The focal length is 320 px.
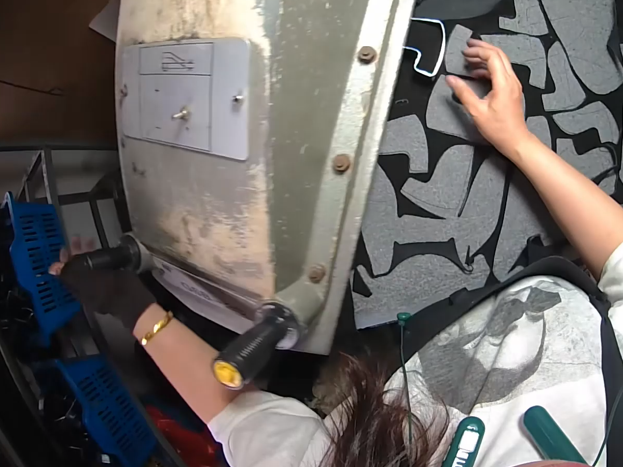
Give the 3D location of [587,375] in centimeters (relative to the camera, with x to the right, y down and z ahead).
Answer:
(18.2, 10.2, 14.0)

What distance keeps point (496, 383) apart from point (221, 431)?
0.310m

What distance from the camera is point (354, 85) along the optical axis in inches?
12.99

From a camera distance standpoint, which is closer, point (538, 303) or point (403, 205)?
point (538, 303)

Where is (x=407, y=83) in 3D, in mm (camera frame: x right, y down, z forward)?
(124, -204, 383)

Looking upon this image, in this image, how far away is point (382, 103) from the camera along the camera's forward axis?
13.86 inches

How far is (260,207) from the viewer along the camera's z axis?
288 millimetres

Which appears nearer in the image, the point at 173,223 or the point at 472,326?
the point at 472,326

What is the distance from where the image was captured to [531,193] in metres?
0.352

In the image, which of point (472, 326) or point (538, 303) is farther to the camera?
point (472, 326)

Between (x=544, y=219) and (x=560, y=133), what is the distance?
125mm

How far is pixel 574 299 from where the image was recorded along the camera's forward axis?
0.194 meters

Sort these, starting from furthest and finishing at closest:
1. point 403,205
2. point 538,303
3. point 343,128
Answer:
point 403,205 > point 343,128 > point 538,303

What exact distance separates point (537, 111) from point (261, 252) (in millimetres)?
396

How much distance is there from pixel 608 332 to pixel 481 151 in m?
0.288

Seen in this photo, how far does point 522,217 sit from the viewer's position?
362mm

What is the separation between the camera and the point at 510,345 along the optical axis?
7.83 inches

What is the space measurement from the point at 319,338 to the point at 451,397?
24.7 centimetres

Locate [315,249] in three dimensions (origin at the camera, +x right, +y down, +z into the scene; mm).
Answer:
(5, 18, 380)

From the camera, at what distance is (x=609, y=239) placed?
228 millimetres

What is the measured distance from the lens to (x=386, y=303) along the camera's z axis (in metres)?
0.451

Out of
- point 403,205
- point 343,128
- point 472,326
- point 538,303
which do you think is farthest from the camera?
point 403,205

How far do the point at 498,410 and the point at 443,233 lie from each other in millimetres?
275
